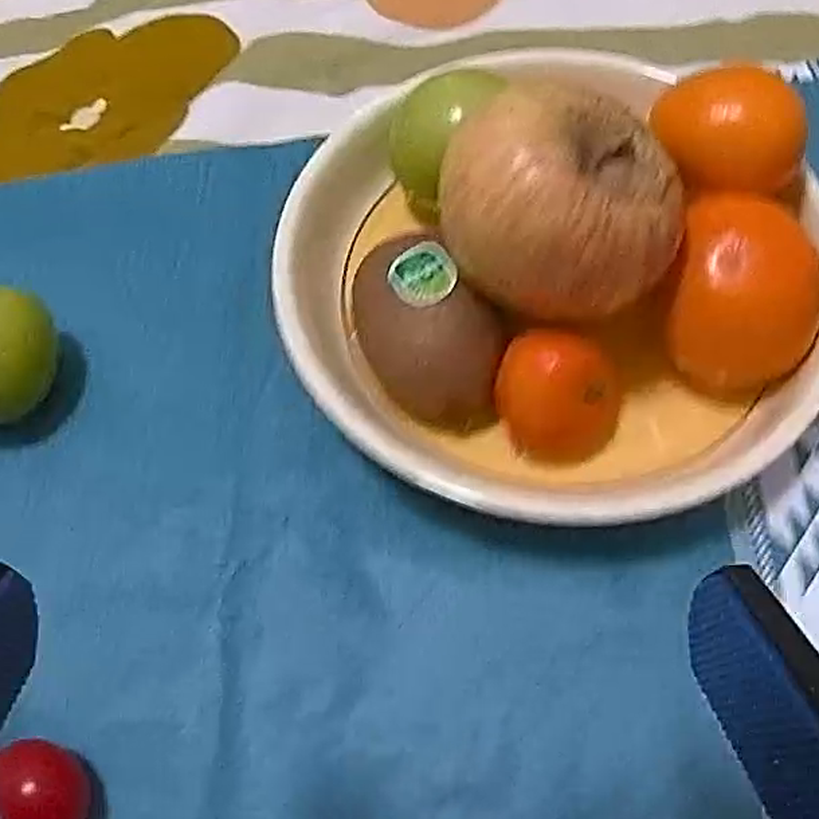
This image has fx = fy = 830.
- With x increasing rightward in the image, would sorting the list [the kiwi, the small orange fruit @ (559, 391)] by ascending x leave it unchanged?
- Yes.
- Is the small red fruit @ (36, 784)'s pixel column index in the image higher than the small orange fruit @ (559, 391)'s?
- No.
- Suppose a straight sweep across the picture passes the kiwi and then the small red fruit @ (36, 784). Does it end on the left or right side?
- Left.
- Scanning this photo from top to bottom, which do you reach first, the kiwi or the small red fruit @ (36, 784)?
- The kiwi.
- If the photo were rotated 90 degrees clockwise, which would be further right: the kiwi or the small red fruit @ (36, 784)?
- The kiwi.
